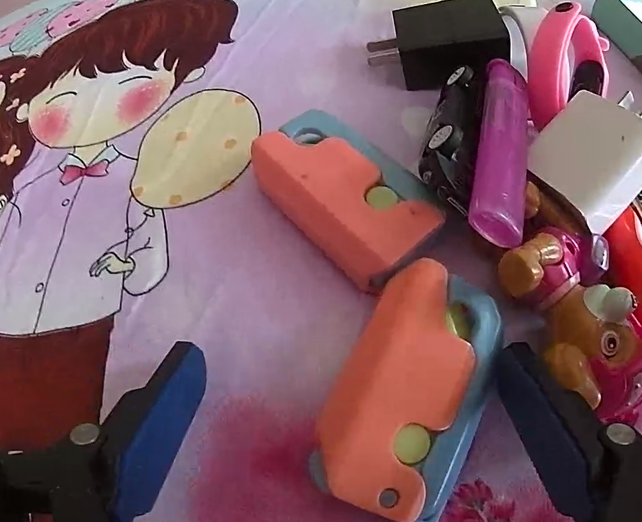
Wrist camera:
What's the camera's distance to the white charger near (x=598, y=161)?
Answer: approximately 11.2 centimeters
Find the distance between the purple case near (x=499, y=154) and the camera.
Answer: approximately 12.1 centimeters
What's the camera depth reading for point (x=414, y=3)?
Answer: approximately 21.7 centimeters
